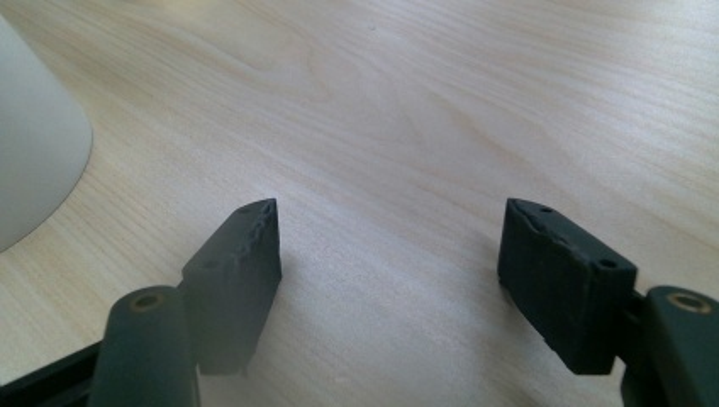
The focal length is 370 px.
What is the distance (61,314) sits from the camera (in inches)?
3.99

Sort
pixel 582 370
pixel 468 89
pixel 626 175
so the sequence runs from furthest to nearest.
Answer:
pixel 468 89
pixel 626 175
pixel 582 370

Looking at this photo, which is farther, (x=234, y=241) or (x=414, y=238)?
(x=414, y=238)

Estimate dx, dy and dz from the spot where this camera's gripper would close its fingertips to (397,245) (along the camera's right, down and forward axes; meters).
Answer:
(0.003, 0.006, -0.001)

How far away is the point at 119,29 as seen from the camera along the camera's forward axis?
165 mm

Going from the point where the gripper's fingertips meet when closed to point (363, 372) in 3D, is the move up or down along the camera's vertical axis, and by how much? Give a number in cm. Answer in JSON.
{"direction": "down", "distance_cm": 3.7}

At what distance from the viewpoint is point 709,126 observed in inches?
5.24

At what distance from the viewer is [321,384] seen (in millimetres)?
92

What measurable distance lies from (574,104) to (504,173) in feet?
0.151

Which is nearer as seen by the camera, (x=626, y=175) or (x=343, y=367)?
(x=343, y=367)

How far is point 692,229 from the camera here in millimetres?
113

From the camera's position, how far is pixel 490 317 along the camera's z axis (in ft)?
0.328

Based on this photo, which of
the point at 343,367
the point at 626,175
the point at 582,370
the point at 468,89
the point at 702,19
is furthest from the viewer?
the point at 702,19

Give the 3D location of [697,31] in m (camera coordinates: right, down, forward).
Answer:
(0.148, -0.075, 0.160)

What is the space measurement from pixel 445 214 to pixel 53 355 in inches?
4.54

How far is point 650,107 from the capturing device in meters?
0.138

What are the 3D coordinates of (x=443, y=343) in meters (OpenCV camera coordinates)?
(0.022, 0.037, 0.097)

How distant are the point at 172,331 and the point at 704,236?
0.474 ft

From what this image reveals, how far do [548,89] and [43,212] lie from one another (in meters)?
0.182

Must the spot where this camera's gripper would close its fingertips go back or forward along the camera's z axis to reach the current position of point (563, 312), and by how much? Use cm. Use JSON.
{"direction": "back", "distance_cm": 4.3}

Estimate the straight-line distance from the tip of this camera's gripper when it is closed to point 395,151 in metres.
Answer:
0.030

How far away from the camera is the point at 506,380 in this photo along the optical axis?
3.63 inches

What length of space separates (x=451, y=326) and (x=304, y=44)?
127mm

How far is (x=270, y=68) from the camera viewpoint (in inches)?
5.93

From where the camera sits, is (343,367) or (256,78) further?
(256,78)

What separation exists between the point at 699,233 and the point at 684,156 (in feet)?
0.099

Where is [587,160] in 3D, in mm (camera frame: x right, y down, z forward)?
(79, -15, 126)
